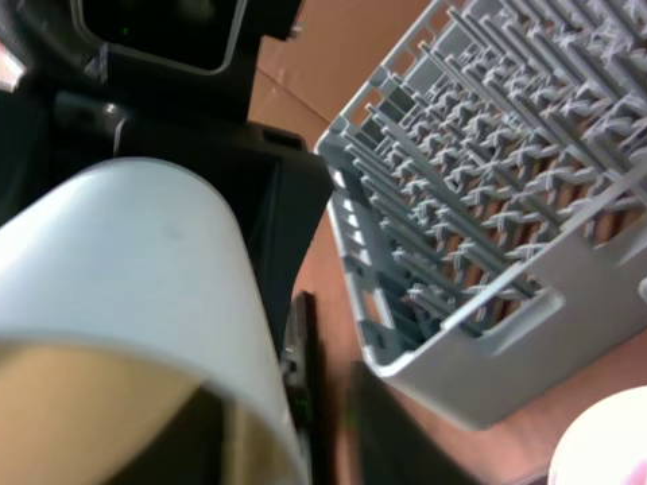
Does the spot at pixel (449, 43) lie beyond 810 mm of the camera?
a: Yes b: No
b
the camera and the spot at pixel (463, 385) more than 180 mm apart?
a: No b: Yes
b
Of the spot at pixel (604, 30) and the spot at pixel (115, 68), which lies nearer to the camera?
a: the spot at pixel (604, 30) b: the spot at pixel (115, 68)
b
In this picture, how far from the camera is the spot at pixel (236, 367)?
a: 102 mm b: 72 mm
b
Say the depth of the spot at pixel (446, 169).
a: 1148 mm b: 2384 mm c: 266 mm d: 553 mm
d
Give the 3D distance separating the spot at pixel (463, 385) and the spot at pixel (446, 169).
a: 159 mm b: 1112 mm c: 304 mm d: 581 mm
c
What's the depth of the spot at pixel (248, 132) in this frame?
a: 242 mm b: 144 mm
b
